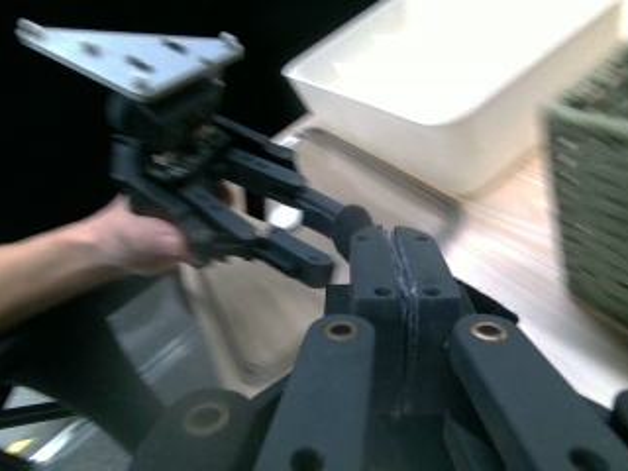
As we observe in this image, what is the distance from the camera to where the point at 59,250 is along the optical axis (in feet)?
1.166

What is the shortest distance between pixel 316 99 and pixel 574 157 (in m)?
0.320

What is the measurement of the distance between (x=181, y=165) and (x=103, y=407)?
1.217 ft

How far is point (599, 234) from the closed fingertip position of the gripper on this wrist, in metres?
0.127

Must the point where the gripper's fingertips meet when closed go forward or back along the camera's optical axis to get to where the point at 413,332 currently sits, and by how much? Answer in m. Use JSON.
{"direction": "back", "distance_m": 0.030}

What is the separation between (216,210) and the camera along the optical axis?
224mm

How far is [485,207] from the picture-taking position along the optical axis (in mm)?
303

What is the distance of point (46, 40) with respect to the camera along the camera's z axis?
199 mm

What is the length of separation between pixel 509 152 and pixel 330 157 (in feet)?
0.669

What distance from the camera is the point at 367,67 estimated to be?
0.515 metres

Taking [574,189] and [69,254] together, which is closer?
[574,189]

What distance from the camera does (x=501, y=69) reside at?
0.404 m

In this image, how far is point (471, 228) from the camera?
0.296 m

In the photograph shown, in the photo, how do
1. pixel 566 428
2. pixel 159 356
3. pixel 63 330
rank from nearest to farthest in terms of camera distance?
pixel 566 428, pixel 63 330, pixel 159 356

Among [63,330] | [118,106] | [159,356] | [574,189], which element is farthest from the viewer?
[159,356]

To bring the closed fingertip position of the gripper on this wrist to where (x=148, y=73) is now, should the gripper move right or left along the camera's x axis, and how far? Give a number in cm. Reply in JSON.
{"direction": "left", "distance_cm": 9.3}

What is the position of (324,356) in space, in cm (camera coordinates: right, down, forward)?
(0.2, 1.8, 6.5)

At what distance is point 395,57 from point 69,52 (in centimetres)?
40.0

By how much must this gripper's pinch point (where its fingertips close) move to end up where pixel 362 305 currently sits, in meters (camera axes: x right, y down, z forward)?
(-0.009, 0.005, -0.030)

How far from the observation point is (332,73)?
510 mm

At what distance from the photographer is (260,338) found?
319mm

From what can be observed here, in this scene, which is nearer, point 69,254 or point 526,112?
point 526,112

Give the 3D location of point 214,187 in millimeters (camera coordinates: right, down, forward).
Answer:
(-57, -28, 252)

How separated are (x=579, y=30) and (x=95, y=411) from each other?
1.878 feet

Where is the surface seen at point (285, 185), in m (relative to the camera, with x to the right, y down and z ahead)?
(-0.015, -0.028, 0.242)

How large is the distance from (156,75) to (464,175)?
0.211 metres

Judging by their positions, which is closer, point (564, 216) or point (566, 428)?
point (566, 428)
